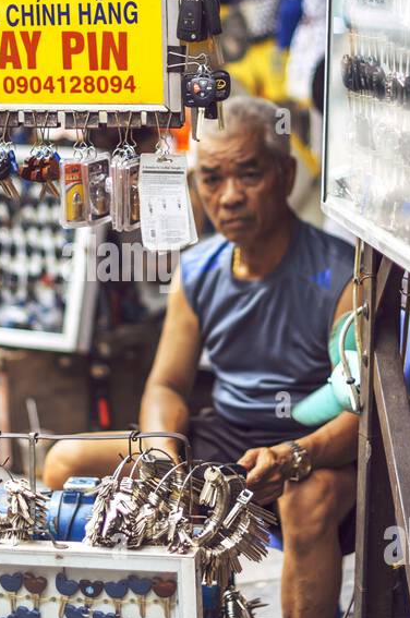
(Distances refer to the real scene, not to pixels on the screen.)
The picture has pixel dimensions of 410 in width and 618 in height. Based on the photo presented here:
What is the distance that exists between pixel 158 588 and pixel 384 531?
1.93ft

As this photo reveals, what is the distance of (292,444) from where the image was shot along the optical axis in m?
3.77

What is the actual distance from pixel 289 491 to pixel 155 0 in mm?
1260

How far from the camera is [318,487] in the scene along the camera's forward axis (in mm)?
3790

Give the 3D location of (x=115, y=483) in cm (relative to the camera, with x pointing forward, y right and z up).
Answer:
(306, -18, -34)

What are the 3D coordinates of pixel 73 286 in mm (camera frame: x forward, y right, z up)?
(5429, -457, 80)

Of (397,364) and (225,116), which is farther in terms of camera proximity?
(225,116)

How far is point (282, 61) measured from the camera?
8477 millimetres

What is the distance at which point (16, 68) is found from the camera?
3.27 metres

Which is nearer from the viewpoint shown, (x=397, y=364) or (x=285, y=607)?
(x=397, y=364)

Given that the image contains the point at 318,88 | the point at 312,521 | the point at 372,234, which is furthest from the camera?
the point at 318,88

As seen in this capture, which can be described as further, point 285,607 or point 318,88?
point 318,88

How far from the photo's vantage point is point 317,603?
3.80m

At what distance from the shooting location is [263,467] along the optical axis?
12.0 ft

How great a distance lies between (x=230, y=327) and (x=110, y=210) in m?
0.89

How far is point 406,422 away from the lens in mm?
3064

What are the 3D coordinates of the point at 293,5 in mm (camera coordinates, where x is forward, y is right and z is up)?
(8081, 455, 1556)

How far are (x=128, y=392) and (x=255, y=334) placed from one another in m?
1.57

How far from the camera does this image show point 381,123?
2.88 m

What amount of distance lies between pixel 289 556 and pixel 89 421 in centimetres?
201

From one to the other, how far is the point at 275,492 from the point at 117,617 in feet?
2.93

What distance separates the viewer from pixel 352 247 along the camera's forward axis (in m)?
4.27

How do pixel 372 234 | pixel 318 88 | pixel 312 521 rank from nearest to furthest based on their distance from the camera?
pixel 372 234 → pixel 312 521 → pixel 318 88
